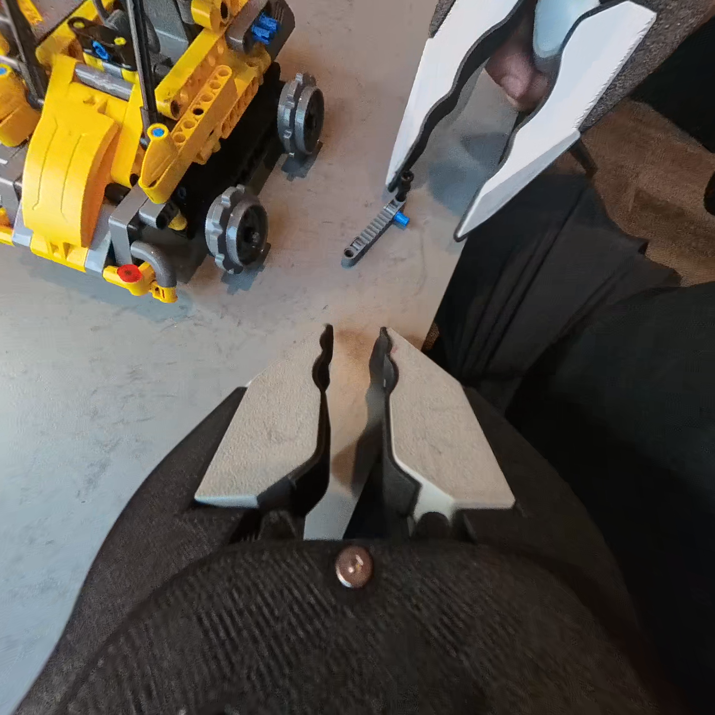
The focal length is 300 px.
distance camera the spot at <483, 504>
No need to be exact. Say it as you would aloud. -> Six centimetres.
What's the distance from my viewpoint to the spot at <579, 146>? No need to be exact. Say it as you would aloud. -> Ninety-eight centimetres.
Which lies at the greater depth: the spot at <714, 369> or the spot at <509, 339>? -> The spot at <509, 339>.
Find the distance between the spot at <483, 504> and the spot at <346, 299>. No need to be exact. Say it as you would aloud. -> Twelve centimetres.
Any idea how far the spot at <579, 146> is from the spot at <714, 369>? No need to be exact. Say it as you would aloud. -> One hundred twenty-four centimetres.
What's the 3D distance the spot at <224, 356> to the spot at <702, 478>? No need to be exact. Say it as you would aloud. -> Twenty centimetres.
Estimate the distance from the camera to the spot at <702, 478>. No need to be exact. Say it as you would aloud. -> Eleven centimetres.
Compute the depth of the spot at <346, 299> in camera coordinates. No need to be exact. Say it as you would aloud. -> Sixteen centimetres.
